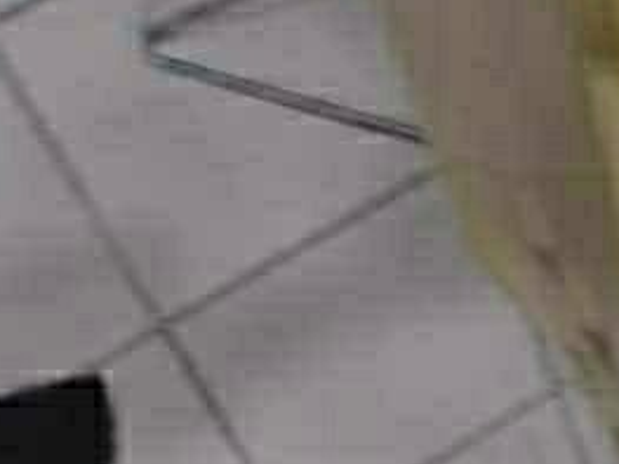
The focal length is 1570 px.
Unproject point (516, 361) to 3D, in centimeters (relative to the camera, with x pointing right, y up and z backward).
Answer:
(17.5, -10.9, -131.1)

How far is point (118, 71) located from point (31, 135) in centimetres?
7.3

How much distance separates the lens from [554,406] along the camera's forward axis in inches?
53.12

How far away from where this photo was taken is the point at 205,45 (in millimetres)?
1086

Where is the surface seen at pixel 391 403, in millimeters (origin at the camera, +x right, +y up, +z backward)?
(68, -142, -1287)

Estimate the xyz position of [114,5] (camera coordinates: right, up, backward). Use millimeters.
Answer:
(-128, 148, -1054)

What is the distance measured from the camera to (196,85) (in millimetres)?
1102

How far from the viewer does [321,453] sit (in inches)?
50.54

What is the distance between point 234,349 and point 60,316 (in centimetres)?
14.1

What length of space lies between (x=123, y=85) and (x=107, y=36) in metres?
0.04

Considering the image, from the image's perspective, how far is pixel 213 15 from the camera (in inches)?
42.27

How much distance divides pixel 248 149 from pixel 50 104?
0.15 metres

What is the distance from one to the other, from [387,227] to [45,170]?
266mm

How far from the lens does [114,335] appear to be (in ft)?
3.84

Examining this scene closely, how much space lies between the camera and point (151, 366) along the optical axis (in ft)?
3.92

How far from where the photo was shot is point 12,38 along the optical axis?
1042mm

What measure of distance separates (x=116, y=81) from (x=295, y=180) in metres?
0.16

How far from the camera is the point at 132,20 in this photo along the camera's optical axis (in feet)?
3.49
